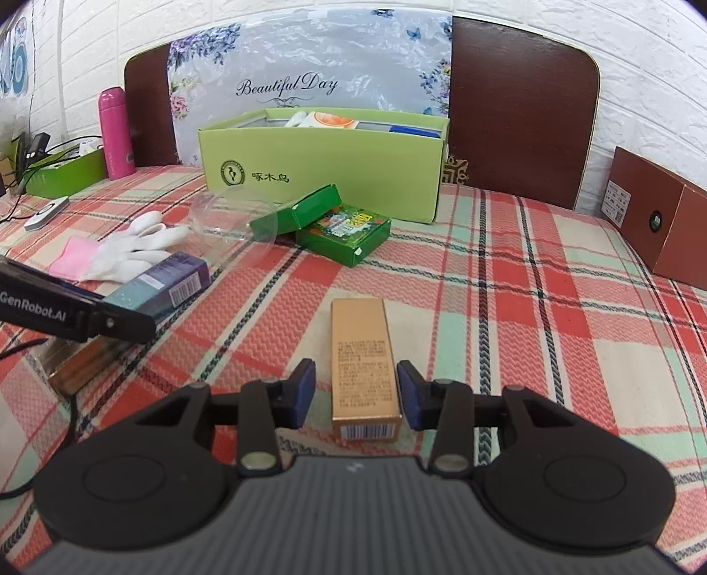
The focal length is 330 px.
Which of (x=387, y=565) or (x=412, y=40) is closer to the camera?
(x=387, y=565)

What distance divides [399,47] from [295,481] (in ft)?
1.54

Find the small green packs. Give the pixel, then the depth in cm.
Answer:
(345, 230), 27.2 cm

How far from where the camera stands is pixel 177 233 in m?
0.26

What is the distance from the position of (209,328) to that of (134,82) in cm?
64.2

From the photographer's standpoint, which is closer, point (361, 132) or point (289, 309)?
point (289, 309)

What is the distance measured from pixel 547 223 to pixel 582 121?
174 millimetres

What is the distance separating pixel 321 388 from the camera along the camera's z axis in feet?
0.55

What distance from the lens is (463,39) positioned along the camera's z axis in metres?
0.32

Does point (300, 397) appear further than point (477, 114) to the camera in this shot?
No

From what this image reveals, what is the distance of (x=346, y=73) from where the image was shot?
15.30 inches

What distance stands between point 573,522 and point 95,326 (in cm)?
18.5

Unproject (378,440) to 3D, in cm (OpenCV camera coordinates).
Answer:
(1.0, 6.8, 13.4)

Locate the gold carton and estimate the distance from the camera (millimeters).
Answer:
(365, 367), 136 millimeters

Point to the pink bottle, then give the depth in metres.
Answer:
[116, 133], 0.475 metres

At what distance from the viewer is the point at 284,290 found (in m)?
0.24

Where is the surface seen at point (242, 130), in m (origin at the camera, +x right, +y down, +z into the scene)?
(-0.120, -0.169, 0.309)

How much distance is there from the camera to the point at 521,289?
0.24 metres

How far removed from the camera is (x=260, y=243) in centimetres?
26.0

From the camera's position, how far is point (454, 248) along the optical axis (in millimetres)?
292
